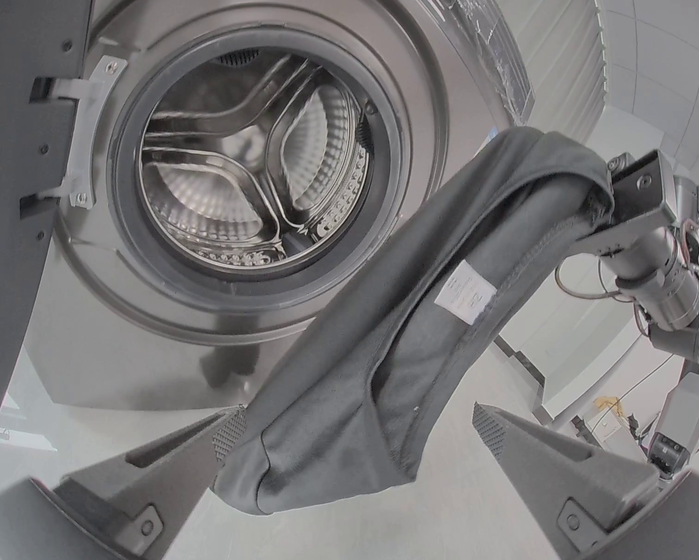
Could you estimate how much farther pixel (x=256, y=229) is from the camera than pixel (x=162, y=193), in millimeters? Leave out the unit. 163
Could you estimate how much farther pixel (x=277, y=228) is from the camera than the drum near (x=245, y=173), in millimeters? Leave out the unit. 125
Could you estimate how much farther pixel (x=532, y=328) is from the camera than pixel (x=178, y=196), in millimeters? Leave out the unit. 1505
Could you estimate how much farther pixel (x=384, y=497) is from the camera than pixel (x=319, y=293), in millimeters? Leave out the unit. 80
